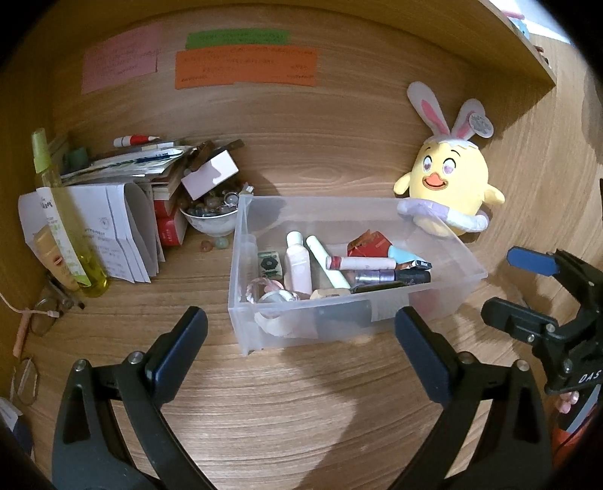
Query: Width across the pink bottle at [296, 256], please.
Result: 2.9 centimetres
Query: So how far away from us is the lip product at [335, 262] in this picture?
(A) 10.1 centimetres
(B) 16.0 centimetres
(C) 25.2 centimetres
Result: (C) 25.2 centimetres
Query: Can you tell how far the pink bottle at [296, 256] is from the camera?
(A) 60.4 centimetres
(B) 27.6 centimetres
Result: (B) 27.6 centimetres
